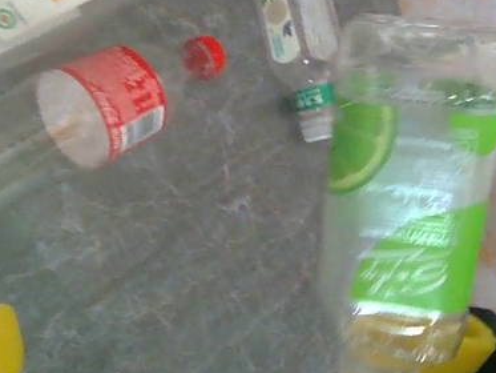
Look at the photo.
Prompt: Is more or less of the red label seen at column 124, row 87 found on the photo's right half than on its left half?
Response: less

Prompt: If the next step is grabbing the red label seen at column 124, row 87, which way, left or right in the camera image, should the gripper head?
Response: left

